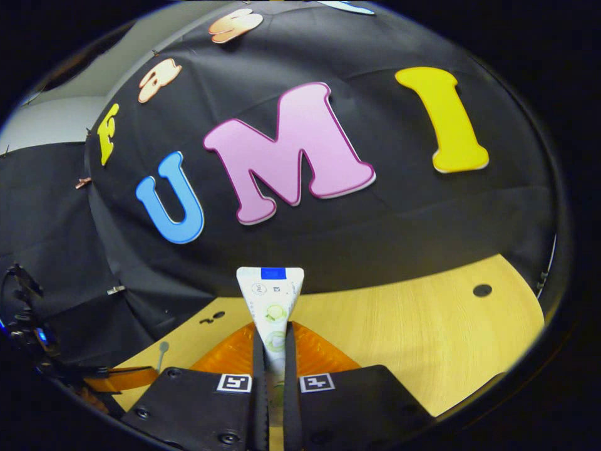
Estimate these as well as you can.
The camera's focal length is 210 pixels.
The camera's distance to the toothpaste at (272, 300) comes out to 0.130 m.
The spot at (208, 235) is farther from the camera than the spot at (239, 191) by 0.095 m.
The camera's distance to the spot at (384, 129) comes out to 0.349 m.
